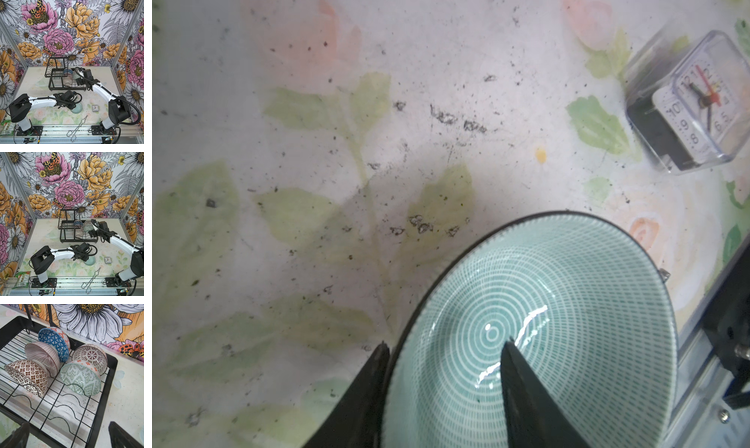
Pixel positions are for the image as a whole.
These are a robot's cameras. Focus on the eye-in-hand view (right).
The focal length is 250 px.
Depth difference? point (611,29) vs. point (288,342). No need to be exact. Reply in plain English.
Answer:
Roughly 2 inches farther from the camera.
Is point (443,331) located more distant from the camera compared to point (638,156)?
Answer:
No.
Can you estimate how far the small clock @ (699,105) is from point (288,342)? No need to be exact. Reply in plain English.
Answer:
roughly 10 inches
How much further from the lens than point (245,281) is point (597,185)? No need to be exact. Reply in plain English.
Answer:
Roughly 2 inches.
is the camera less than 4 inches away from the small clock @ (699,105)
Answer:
No.
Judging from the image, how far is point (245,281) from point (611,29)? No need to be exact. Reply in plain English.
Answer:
It comes to 9 inches.
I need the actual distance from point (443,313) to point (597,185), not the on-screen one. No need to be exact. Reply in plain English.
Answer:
About 5 inches apart.
